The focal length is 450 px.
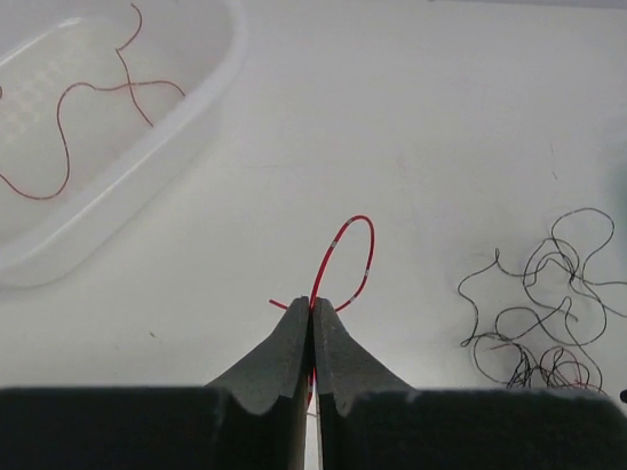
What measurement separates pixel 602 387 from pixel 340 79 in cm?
48.7

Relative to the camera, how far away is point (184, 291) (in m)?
0.451

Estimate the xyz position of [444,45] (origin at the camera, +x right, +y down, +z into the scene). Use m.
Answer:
(0.182, -0.267, 0.638)

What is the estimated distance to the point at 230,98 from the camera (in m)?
0.537

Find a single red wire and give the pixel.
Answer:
(372, 245)

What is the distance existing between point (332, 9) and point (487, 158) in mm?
291

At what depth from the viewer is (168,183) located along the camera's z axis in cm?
48.1

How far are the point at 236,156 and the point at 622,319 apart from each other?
51.1cm

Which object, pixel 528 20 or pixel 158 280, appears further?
pixel 528 20

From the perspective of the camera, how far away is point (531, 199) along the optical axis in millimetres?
576

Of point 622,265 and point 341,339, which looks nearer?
point 341,339

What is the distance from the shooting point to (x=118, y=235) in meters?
0.455

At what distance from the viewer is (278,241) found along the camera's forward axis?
48.9 centimetres

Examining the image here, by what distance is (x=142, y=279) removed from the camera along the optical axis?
17.58 inches

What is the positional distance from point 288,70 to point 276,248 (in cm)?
23.7

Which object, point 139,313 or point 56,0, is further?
point 56,0

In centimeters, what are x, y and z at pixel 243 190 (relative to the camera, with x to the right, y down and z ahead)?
(-8.2, -4.9, 50.1)

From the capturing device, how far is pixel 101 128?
1.607ft
